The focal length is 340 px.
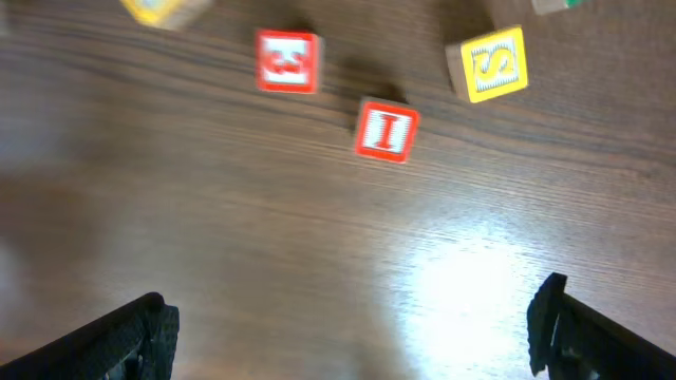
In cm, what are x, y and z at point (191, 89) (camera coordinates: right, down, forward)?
(-9.0, -6.3, 21.5)

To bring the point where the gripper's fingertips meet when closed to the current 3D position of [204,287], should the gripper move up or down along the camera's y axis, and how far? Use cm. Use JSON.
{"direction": "down", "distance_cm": 4.3}

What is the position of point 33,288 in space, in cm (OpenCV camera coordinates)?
(-24.8, 8.1, 27.9)

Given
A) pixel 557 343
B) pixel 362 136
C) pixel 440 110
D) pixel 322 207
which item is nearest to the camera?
pixel 557 343

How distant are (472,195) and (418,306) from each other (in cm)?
10.0

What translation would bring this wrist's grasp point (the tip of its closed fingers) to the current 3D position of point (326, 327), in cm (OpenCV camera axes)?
(-0.6, 8.0, 18.8)

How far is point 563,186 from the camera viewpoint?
23.0 centimetres

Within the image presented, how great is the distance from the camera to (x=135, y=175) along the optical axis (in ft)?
0.783

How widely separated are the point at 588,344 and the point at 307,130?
0.596 ft

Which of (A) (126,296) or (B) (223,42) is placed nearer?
(B) (223,42)

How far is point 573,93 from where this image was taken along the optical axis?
20.8cm

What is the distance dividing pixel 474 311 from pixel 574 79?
18.0cm

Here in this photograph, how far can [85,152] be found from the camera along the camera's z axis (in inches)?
9.19

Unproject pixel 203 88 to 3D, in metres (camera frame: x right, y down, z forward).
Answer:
(-0.083, -0.064, 0.215)

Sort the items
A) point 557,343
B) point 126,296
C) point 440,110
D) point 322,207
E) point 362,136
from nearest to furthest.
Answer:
point 557,343 < point 362,136 < point 440,110 < point 322,207 < point 126,296

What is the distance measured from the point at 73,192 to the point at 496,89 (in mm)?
287

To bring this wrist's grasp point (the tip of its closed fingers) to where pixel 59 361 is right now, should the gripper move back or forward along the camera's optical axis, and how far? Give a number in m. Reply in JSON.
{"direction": "back", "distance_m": 0.037}

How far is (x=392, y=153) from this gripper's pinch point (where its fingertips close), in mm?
119

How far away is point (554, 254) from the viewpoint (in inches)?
9.84

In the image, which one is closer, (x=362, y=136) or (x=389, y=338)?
(x=362, y=136)

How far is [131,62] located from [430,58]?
0.602ft

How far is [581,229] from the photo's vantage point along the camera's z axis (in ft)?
0.794

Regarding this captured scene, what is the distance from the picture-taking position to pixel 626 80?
0.672ft

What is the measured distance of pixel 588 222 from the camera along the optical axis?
0.239 meters

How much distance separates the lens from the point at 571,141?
21.9 cm

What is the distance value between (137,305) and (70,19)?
8.31 inches
